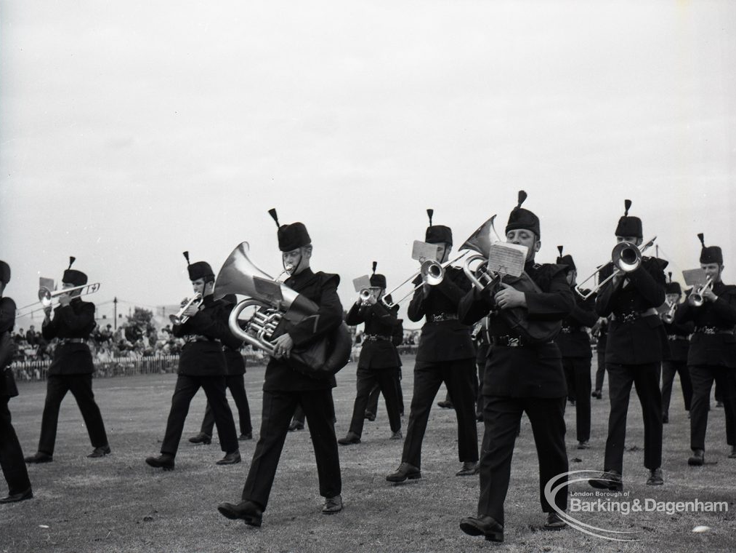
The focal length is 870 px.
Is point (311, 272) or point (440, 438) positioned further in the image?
point (440, 438)

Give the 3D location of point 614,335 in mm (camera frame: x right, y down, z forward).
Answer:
(2356, 560, 8353)

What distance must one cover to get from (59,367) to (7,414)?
313 centimetres

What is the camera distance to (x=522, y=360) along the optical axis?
645 centimetres

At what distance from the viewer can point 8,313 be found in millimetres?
7350

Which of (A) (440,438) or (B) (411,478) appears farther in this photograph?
(A) (440,438)

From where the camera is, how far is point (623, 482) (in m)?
8.19

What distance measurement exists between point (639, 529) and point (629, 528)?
7cm

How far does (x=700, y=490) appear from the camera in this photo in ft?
25.6

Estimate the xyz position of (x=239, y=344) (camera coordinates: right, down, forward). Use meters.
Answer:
(-1.68, 0.89, 11.39)

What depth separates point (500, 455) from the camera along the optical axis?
630 cm

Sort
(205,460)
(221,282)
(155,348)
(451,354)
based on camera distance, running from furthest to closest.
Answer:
(155,348) > (205,460) > (451,354) > (221,282)

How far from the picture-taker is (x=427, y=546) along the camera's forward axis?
6.11 metres

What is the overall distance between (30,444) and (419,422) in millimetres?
6708

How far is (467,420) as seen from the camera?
8.98 meters

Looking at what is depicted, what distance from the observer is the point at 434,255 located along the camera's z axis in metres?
8.84

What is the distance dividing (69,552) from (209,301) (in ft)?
15.2

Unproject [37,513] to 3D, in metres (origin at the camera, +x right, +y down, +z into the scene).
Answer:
(-2.85, 2.04, 7.53)

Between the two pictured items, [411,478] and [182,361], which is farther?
[182,361]

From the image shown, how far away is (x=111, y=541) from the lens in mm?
6491

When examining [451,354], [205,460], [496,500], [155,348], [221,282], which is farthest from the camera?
[155,348]

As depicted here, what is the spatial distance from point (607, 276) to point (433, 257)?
235cm

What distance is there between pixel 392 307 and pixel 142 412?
670 cm
